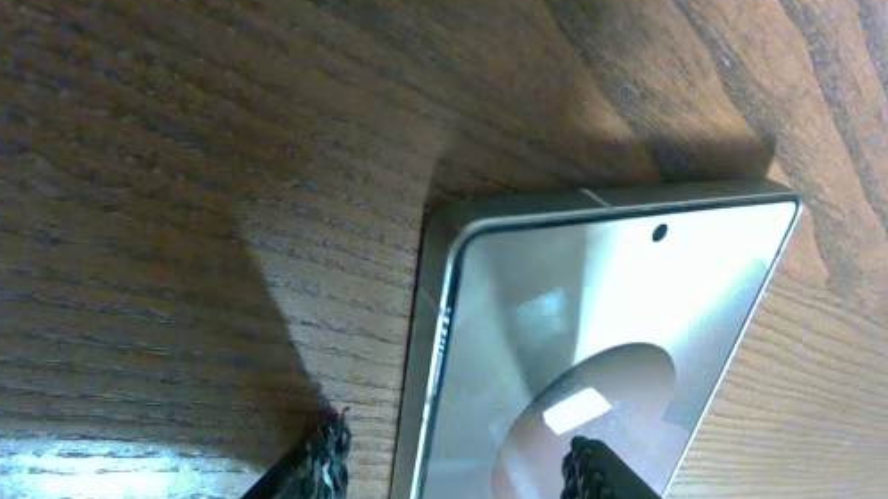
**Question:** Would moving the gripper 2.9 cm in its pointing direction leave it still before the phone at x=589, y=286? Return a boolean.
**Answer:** false

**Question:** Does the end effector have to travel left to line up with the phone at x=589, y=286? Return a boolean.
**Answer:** false

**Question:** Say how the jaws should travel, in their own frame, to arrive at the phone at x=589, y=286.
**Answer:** right 2.1 cm, up 2.8 cm, forward 1.2 cm

